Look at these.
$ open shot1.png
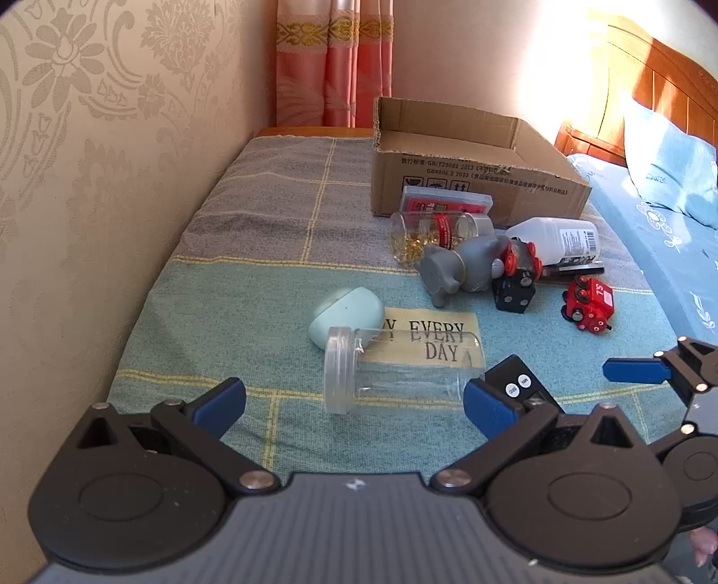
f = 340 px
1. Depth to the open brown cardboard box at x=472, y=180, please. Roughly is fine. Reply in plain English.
The camera is separated from the open brown cardboard box at x=472, y=180 by 30 cm.
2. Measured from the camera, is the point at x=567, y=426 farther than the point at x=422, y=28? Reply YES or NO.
NO
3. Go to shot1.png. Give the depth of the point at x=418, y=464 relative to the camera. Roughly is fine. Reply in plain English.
The point at x=418, y=464 sits 18 cm from the camera.
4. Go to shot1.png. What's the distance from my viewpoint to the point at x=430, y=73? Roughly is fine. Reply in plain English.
The depth of the point at x=430, y=73 is 94 cm.
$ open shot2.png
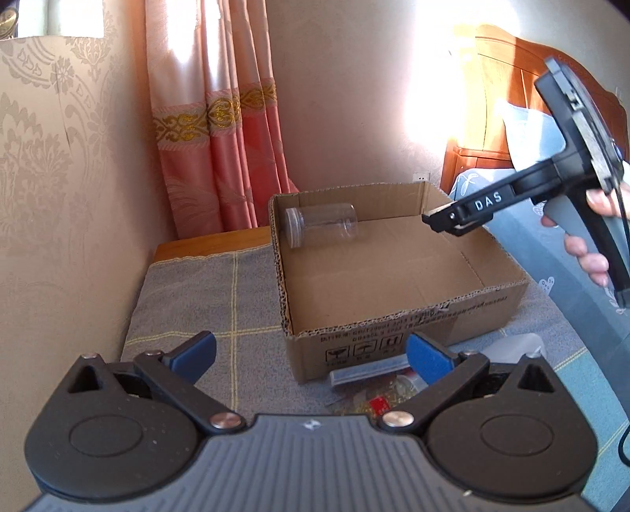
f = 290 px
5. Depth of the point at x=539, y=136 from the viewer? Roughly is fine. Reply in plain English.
The point at x=539, y=136 lies at roughly 81 cm from the camera.
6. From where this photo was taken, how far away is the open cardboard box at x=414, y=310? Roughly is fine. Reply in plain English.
The open cardboard box at x=414, y=310 has a depth from the camera of 22 cm.
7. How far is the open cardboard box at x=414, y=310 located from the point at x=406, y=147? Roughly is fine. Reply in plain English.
Measured in 3D, the distance from the open cardboard box at x=414, y=310 to the point at x=406, y=147 is 106 cm.
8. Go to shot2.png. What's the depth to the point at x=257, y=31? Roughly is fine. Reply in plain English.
Seen from the camera, the point at x=257, y=31 lies at a depth of 52 cm.
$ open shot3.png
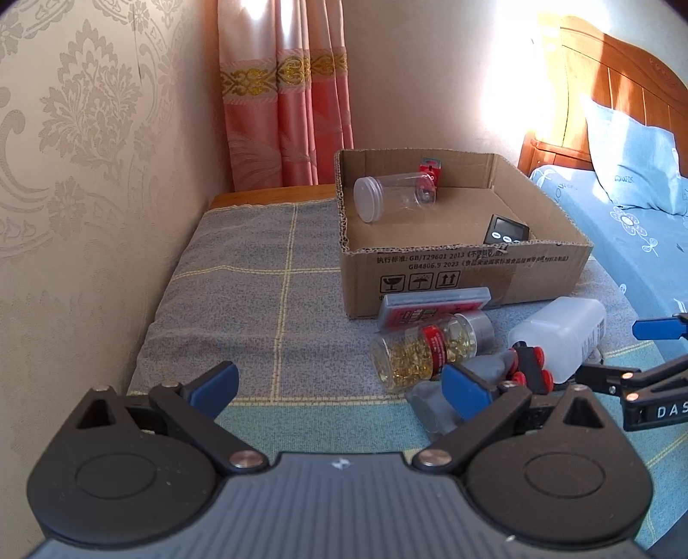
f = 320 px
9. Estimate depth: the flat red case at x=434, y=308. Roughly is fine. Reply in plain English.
The camera sees the flat red case at x=434, y=308 at a depth of 23 cm.
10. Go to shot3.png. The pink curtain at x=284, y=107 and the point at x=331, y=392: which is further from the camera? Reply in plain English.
Of the two, the pink curtain at x=284, y=107 and the point at x=331, y=392, the farther is the pink curtain at x=284, y=107.
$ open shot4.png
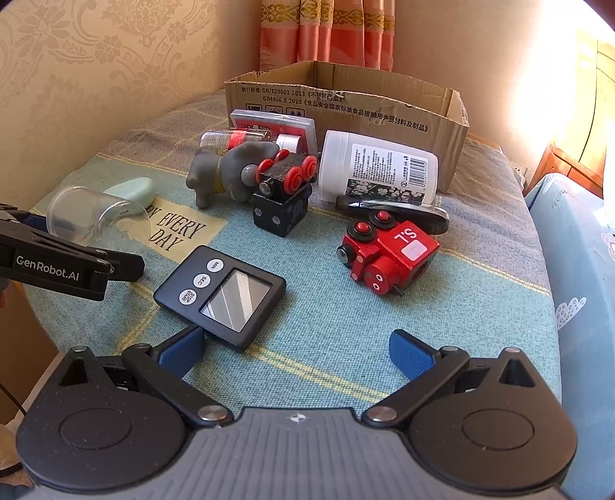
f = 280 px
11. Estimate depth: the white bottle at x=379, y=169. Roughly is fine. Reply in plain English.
The distance from the camera to the white bottle at x=379, y=169 is 18 cm.
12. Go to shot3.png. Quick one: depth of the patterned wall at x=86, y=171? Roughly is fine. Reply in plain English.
The z-distance from the camera to the patterned wall at x=86, y=171 is 19 cm.
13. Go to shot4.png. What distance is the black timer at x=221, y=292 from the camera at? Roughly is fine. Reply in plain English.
The range from the camera to the black timer at x=221, y=292 is 16 cm.
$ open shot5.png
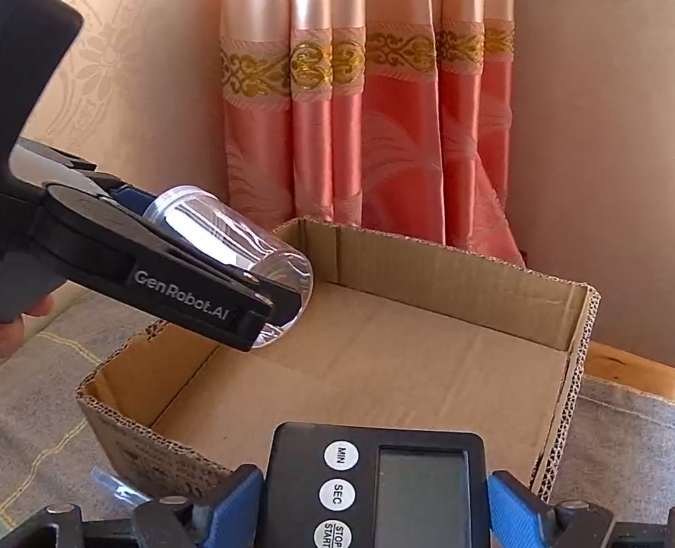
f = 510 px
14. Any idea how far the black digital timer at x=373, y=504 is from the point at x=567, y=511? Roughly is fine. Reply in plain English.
The 3D distance between the black digital timer at x=373, y=504 and the point at x=567, y=511 comes to 5 cm.
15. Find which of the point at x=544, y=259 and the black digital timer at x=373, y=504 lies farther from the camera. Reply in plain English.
In terms of distance to the camera, between the point at x=544, y=259 and the black digital timer at x=373, y=504 the larger belongs to the point at x=544, y=259.
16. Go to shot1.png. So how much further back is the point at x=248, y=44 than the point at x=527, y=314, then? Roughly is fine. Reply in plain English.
The range offset of the point at x=248, y=44 beyond the point at x=527, y=314 is 14 cm.
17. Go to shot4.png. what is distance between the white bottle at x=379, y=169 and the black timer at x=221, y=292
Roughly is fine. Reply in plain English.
In the real scene, the white bottle at x=379, y=169 and the black timer at x=221, y=292 are separated by 13 cm, point to point.
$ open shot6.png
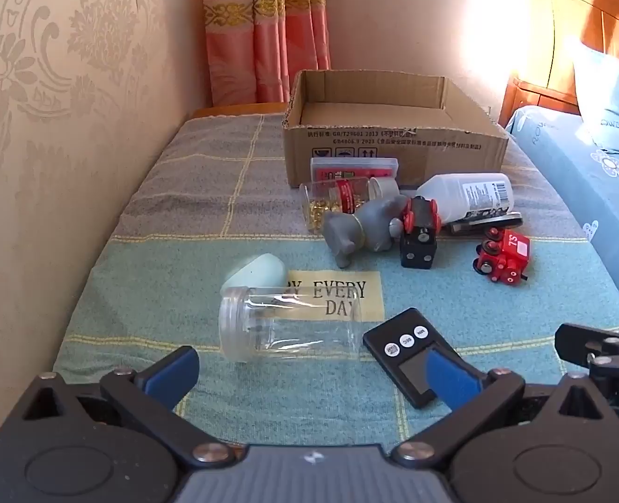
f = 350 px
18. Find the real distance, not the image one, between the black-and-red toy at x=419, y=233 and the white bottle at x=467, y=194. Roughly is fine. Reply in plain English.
The white bottle at x=467, y=194 lies at a distance from the black-and-red toy at x=419, y=233 of about 6 cm.
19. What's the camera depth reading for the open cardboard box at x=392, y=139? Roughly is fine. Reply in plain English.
From where the picture was taken, the open cardboard box at x=392, y=139 is about 34 cm away.
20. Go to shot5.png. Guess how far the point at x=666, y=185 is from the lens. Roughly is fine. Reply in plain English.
The camera is separated from the point at x=666, y=185 by 86 cm.
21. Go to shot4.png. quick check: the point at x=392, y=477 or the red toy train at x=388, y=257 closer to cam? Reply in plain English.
Of the point at x=392, y=477 and the red toy train at x=388, y=257, the shallower in depth is the point at x=392, y=477.
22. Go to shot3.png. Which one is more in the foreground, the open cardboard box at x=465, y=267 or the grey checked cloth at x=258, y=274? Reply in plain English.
Between the grey checked cloth at x=258, y=274 and the open cardboard box at x=465, y=267, the nearer to the camera turns out to be the open cardboard box.
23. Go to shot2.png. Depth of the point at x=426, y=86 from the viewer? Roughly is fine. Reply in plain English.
The camera sees the point at x=426, y=86 at a depth of 93 cm.
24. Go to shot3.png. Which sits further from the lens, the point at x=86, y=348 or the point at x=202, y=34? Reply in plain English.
Between the point at x=202, y=34 and the point at x=86, y=348, the more distant from the lens is the point at x=202, y=34.
